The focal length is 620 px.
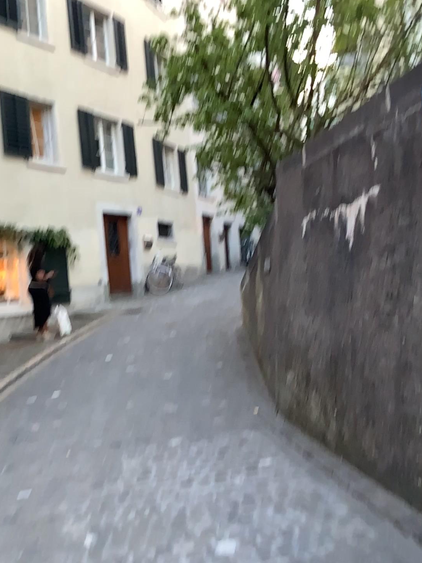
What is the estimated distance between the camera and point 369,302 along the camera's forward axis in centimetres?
370

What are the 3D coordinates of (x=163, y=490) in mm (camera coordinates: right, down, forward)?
(-305, 1350, 3984)

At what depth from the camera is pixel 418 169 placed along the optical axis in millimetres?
3215

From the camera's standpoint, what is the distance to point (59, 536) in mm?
3441

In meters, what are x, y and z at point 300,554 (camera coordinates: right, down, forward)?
(0.43, 1.31, 3.00)

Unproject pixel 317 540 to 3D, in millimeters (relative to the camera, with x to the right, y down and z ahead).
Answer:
(534, 1298, 3129)

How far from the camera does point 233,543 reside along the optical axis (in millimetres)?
3176

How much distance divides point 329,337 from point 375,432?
0.81m

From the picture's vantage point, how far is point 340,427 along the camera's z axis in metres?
4.01

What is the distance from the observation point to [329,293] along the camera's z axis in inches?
167

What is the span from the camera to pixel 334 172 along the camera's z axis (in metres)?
4.19

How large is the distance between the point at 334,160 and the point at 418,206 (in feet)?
3.54

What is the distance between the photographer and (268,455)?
442 centimetres

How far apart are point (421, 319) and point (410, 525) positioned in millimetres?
1023

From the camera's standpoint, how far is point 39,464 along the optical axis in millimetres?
4755
